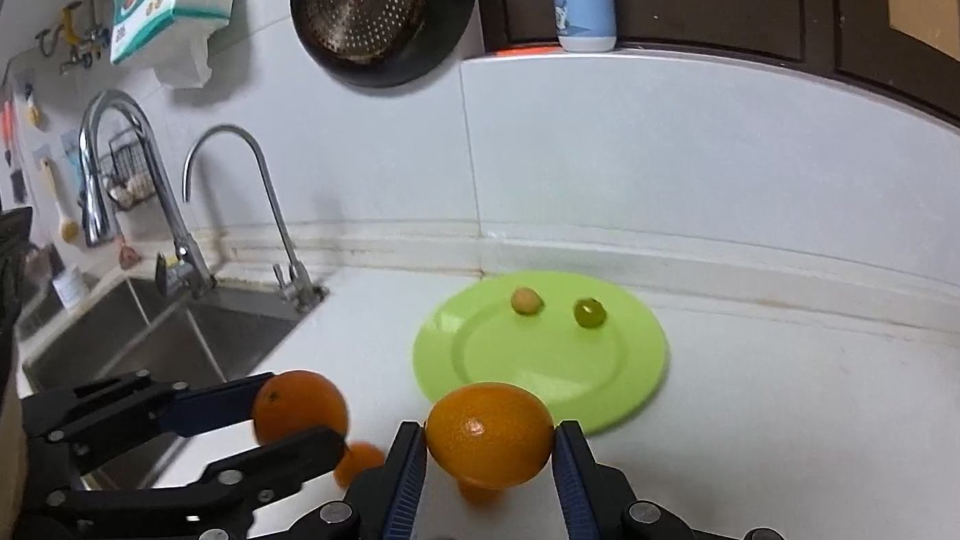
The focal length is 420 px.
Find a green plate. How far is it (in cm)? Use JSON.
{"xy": [594, 378], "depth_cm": 33.5}
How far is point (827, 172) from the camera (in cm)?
30.1
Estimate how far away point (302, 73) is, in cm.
42.3
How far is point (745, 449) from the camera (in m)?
0.260
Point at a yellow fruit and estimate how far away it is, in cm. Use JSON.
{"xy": [488, 433], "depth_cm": 11.0}
